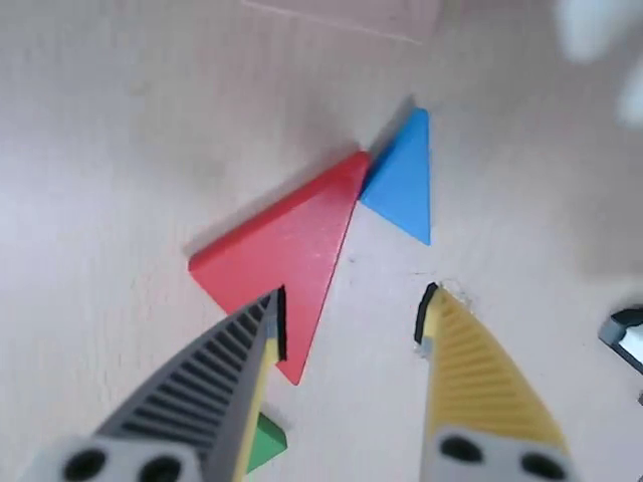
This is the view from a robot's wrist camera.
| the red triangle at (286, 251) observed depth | 16 cm |
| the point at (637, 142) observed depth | 17 cm |
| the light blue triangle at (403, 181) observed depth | 15 cm |
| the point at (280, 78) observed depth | 14 cm |
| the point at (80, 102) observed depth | 13 cm |
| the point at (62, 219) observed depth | 15 cm |
